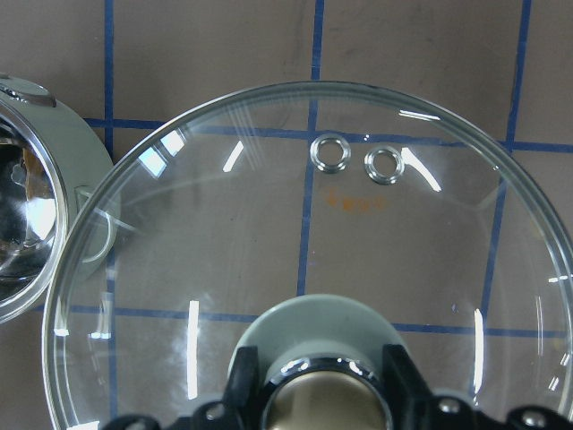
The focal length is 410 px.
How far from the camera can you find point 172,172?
0.651ft

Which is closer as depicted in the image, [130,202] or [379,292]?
[130,202]

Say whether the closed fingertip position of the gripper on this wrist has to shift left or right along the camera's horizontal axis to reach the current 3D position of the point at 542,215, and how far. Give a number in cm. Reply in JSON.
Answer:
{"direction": "right", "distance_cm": 9.7}

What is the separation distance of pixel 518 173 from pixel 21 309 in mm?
427

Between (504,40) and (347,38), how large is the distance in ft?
0.595

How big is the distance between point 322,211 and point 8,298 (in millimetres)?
330

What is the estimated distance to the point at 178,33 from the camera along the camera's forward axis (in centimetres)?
47.7

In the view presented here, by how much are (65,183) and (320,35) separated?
12.40 inches

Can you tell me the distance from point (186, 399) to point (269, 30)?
39.5cm

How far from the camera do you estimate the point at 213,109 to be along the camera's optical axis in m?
0.181

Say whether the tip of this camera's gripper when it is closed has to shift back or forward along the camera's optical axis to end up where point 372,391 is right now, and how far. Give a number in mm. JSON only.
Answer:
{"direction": "back", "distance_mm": 34}

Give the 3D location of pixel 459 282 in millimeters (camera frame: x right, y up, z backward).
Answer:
(194, -81, -477)

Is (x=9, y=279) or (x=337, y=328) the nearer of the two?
(x=337, y=328)

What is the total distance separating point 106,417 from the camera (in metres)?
0.201

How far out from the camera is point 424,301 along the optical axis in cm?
50.7

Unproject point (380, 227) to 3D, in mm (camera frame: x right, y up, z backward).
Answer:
(103, -18, -480)

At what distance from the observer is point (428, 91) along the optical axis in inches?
19.18

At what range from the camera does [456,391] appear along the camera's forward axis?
437 millimetres

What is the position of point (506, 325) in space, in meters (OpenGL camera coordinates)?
(0.230, -0.122, -0.443)

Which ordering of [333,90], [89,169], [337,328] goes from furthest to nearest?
[89,169] > [333,90] > [337,328]

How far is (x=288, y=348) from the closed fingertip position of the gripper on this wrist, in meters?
0.024

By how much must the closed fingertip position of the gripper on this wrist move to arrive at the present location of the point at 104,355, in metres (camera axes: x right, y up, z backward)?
(-0.104, -0.011, -0.045)

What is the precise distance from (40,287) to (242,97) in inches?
12.68

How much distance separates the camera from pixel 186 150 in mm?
193

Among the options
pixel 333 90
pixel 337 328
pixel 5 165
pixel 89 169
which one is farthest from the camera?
pixel 5 165

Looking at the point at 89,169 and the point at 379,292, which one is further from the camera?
the point at 379,292

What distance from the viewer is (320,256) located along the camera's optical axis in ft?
1.620
